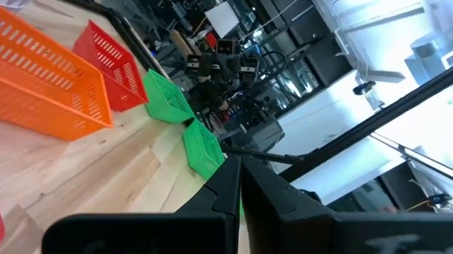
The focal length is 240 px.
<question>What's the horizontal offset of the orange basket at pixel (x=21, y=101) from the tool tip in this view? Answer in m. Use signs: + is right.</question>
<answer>-0.193</answer>
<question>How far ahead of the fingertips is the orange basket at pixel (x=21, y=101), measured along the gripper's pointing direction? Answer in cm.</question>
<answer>12.0</answer>
